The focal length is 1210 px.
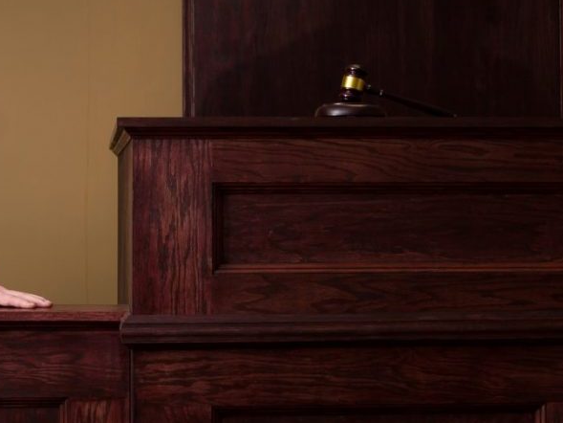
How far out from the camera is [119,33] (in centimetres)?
343

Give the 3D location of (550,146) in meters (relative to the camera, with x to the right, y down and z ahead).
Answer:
(0.41, -0.10, 1.93)

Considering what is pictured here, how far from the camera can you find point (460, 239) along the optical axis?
192 centimetres

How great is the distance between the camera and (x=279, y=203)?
6.17ft

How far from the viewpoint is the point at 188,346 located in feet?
6.02

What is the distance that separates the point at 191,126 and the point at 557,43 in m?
2.11

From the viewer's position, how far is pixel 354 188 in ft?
6.22

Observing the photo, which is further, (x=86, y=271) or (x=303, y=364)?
(x=86, y=271)

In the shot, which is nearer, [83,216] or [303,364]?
[303,364]

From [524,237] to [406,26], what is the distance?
5.84 ft

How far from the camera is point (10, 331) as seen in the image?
1824mm

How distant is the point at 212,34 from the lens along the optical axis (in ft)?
11.4

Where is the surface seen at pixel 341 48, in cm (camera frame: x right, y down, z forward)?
(17, -47, 357)

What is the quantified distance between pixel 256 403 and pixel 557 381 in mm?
469

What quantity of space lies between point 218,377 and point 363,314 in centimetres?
24

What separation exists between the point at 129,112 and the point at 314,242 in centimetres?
166

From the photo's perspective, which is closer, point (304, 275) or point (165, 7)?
point (304, 275)

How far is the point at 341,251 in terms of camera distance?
1.89 meters

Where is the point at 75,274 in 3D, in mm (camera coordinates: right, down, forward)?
(-587, 177, 3403)

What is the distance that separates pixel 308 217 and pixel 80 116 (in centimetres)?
167

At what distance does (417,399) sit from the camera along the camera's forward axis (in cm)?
189
